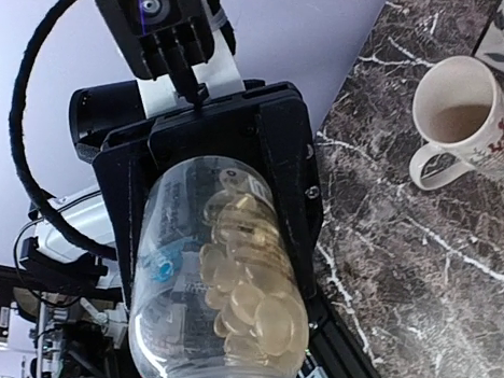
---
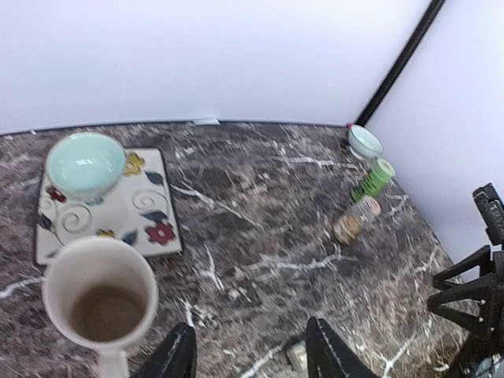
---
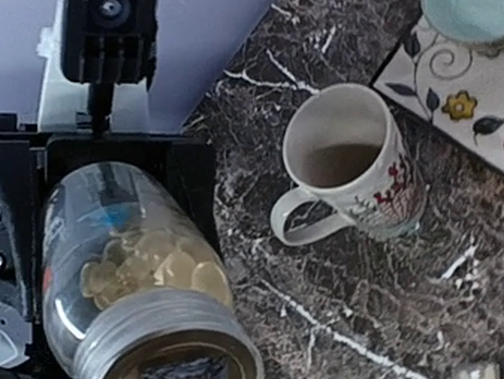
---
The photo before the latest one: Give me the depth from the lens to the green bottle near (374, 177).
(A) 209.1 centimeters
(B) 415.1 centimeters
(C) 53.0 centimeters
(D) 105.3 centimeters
(C)
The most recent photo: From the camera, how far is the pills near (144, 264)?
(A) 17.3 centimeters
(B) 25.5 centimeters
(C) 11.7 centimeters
(C)
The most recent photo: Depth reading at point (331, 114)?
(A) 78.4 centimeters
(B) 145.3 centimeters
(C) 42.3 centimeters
(C)
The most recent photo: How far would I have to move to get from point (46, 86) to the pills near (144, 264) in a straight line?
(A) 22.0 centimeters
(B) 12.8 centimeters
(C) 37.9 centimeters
(B)
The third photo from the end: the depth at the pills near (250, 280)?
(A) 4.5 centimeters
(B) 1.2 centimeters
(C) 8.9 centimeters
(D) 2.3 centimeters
(C)
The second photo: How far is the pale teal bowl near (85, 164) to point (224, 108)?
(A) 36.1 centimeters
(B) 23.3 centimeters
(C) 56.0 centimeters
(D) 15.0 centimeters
(A)
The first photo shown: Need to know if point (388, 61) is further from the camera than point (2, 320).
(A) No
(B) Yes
(A)
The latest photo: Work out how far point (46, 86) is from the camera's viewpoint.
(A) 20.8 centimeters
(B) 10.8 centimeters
(A)
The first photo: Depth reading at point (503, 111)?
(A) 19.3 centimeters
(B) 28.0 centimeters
(B)
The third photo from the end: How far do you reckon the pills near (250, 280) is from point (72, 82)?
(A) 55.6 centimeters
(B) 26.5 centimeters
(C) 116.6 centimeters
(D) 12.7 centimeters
(A)
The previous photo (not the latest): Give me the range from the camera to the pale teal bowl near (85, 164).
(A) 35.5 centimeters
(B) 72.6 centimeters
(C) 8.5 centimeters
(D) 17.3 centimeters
(A)
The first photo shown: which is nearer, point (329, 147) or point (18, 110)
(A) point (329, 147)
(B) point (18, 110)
(B)
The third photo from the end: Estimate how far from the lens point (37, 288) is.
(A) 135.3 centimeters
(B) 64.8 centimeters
(B)
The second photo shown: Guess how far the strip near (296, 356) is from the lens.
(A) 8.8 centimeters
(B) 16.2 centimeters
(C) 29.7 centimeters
(C)
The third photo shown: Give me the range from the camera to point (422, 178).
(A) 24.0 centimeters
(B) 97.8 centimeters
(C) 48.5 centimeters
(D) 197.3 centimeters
(C)
